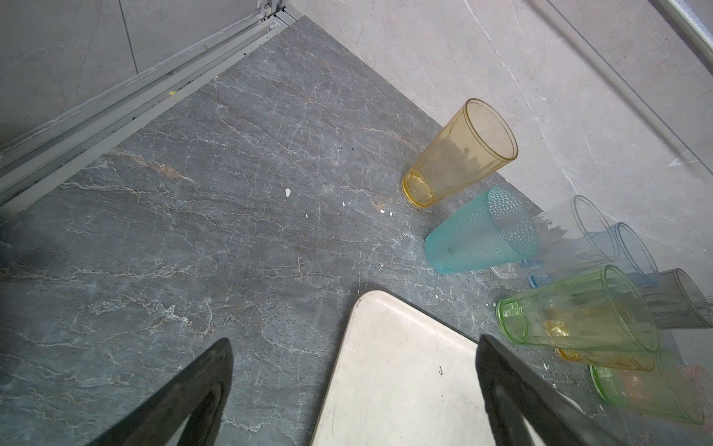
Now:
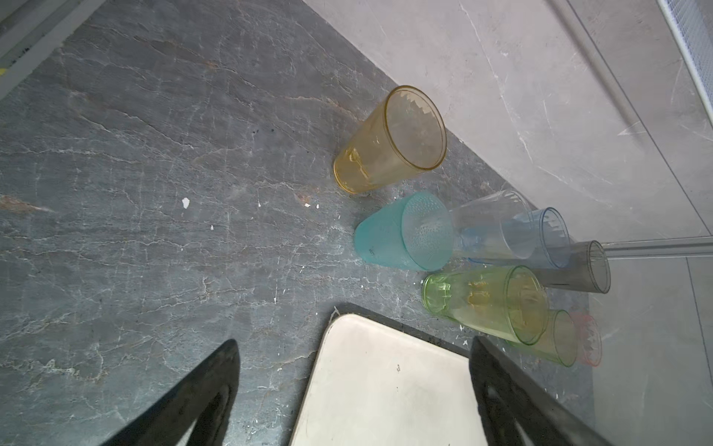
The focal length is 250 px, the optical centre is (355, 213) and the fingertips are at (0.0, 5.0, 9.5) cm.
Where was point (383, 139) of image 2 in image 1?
[464, 137]
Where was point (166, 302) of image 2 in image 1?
[267, 273]
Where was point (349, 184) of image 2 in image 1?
[417, 197]
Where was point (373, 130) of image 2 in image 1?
[452, 132]
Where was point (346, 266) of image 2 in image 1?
[420, 273]
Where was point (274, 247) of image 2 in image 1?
[356, 242]
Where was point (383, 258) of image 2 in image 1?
[463, 256]
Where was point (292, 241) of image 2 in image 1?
[371, 239]
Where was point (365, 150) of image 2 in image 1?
[444, 151]
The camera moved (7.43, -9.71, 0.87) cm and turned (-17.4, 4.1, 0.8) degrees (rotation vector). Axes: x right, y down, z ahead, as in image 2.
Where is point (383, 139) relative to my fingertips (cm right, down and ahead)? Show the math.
In image 1: (464, 137)
Lens distortion: small
Without the rotation = (464, 137) rotated by (17.4, -4.1, -0.8) degrees = (456, 45)
Parallax in y = 45 - 139 = -94 px
Pixels from centre = 45 - 213 = -168 px
Depth = (focal length * move down - pixels from centre * move ahead) / parallax = (250 * (-9.71) - (-168) * 0.87) / (-94) = (-2427.5 - (-146.16)) / (-94) = -2281.34 / (-94) = 24.3 cm
Right of the camera ~ 2.7 cm
Down from the camera ~ -6.7 cm
From the fingertips = (right, down, depth) - fingertips = (2.7, -6.7, 24.3) - (0.0, 5.0, 9.5) = (2.7, -11.7, 14.8) cm
Between the fingers? no
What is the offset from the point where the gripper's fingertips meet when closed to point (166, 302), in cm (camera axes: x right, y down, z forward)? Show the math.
In image 1: (267, 273)
Lens distortion: small
Without the rotation = (267, 273) rotated by (17.4, -4.1, -0.8) degrees = (249, 198)
Parallax in y = 198 - 302 = -104 px
Pixels from centre = 198 - 213 = -15 px
Depth = (focal length * move down - pixels from centre * move ahead) / parallax = (250 * (-9.71) - (-15) * 0.87) / (-104) = (-2427.5 - (-13.05)) / (-104) = -2414.45 / (-104) = 23.2 cm
Right of the camera ~ -17.6 cm
Down from the camera ~ 7.8 cm
From the fingertips = (right, down, depth) - fingertips = (-17.6, 7.8, 23.2) - (0.0, 5.0, 9.5) = (-17.6, 2.8, 13.7) cm
Between the fingers? no
